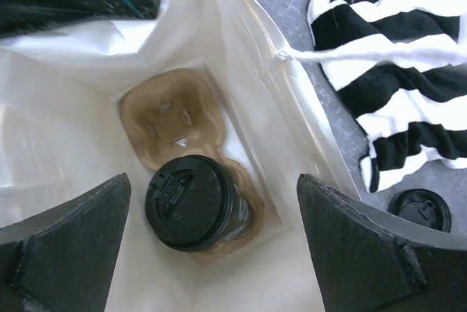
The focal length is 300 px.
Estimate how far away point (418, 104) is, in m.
0.45
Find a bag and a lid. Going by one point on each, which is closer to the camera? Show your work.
Bag: pixel (52, 79), depth ≈ 34.9 cm
Lid: pixel (418, 206), depth ≈ 47.1 cm
Compare the depths: 34.9 < 47.1
Closer: bag
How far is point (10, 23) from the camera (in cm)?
11.7
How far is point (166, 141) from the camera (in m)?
0.38
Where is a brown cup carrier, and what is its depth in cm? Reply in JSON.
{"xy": [169, 112], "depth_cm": 37.4}
